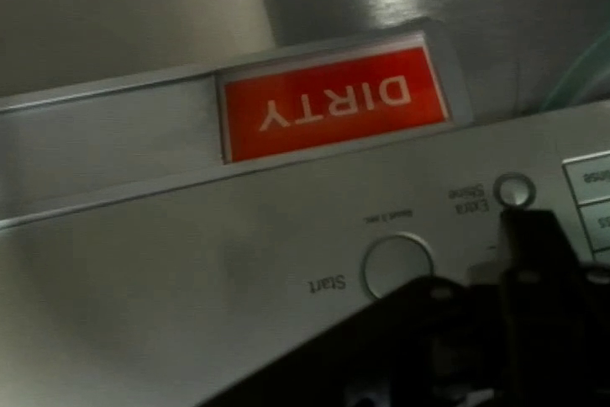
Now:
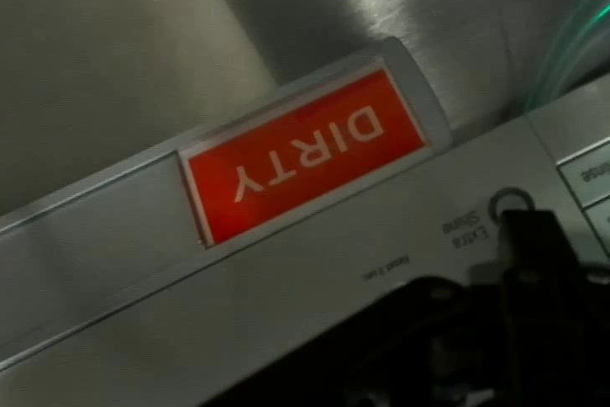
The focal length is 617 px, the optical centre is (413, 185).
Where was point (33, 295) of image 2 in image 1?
[49, 168]
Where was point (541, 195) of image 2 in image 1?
[543, 186]
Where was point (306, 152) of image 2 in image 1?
[336, 102]
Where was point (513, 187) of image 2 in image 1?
[519, 174]
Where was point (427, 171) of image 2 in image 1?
[444, 141]
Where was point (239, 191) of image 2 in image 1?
[265, 122]
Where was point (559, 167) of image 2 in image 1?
[564, 165]
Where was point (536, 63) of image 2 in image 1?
[561, 76]
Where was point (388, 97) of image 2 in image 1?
[421, 72]
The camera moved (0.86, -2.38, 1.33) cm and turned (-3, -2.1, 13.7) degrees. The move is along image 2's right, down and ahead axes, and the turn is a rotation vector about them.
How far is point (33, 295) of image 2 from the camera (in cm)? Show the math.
In image 1: (49, 168)
Lens distortion: small
With the camera's turn undone = (49, 168) rotated by (3, 2.1, -13.7) degrees = (81, 219)
Disparity in y = 219 - 295 = -76 px
Pixels from centre = 219 - 185 = 34 px
Depth = (focal length * move down - pixels from centre * move ahead) / disparity = (617 * (-2.38) - 34 * 1.33) / (-76) = (-1468.46 - 45.22) / (-76) = -1513.68 / (-76) = 19.9 cm
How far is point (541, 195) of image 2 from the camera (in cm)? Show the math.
In image 1: (543, 186)
Lens distortion: small
With the camera's turn undone = (543, 186) rotated by (3, 2.1, -13.7) degrees = (560, 120)
Disparity in y = 120 - 195 = -75 px
Pixels from centre = 120 - 185 = -65 px
Depth = (focal length * move down - pixels from centre * move ahead) / disparity = (617 * (-2.38) - (-65) * 1.33) / (-75) = (-1468.46 - (-86.45)) / (-75) = -1382.01 / (-75) = 18.4 cm
